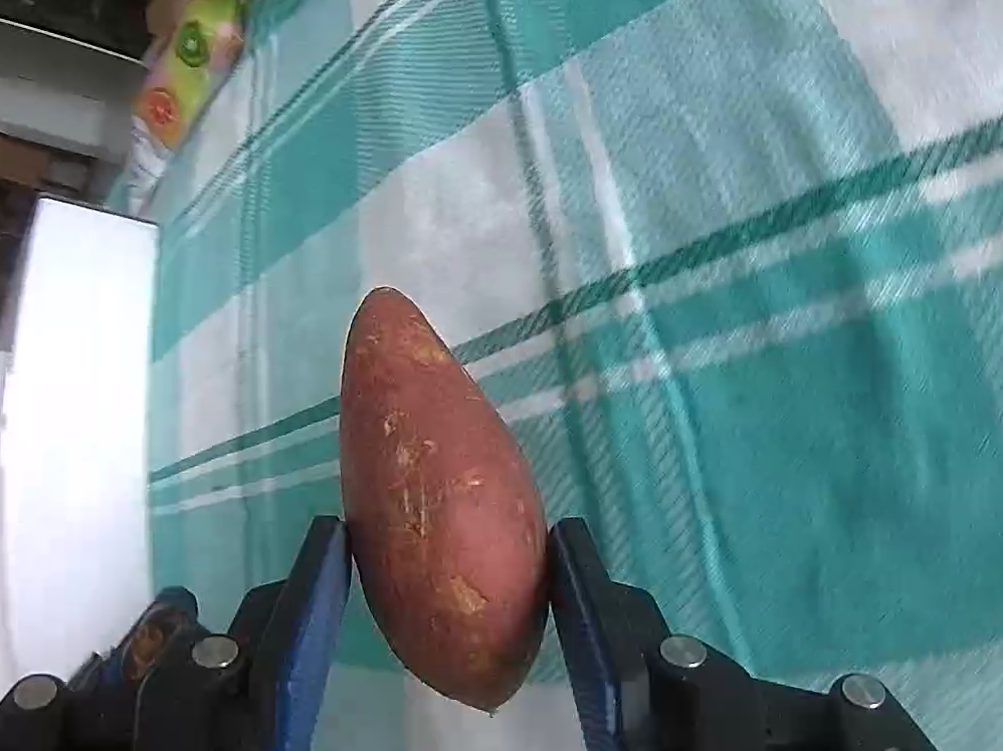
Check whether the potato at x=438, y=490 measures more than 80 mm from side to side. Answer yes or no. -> no
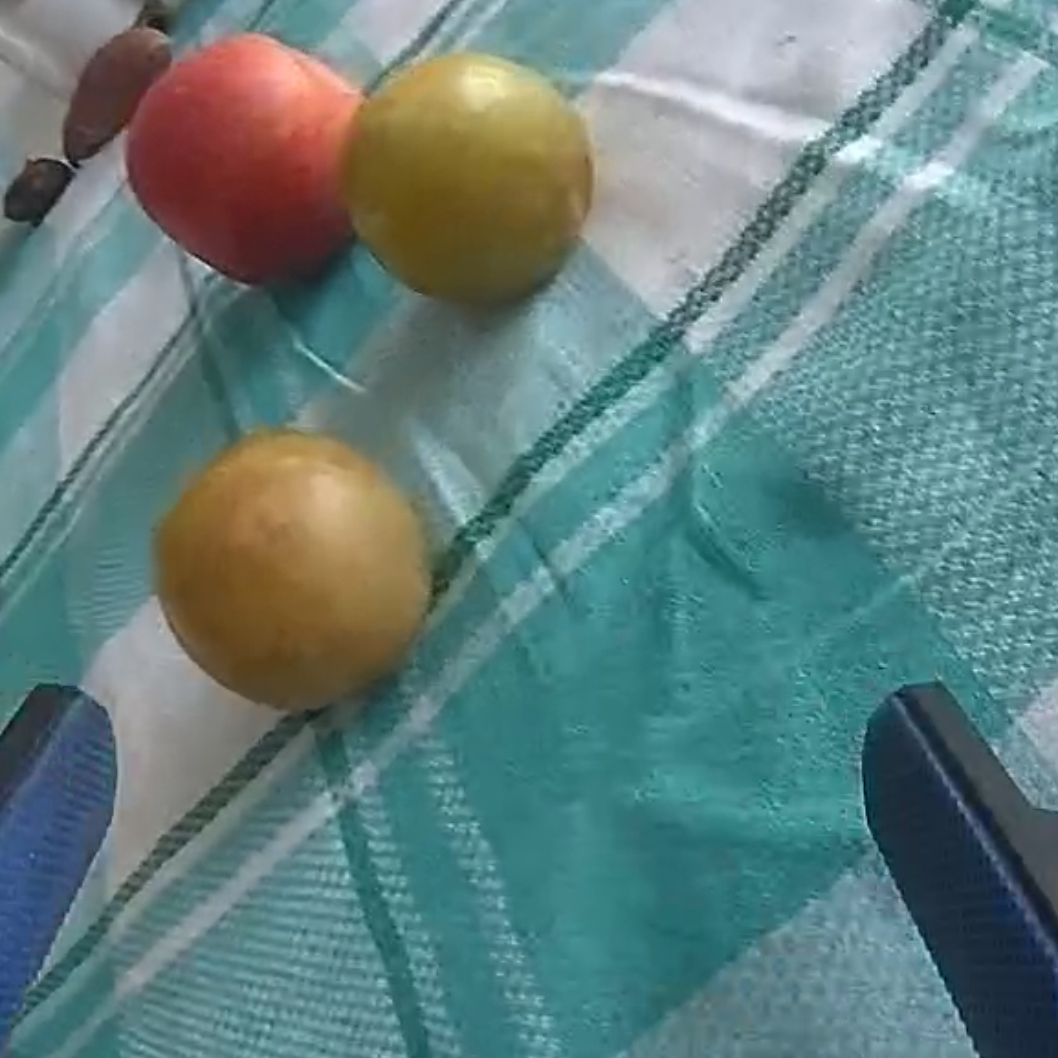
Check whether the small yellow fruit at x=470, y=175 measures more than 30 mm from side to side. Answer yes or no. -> yes
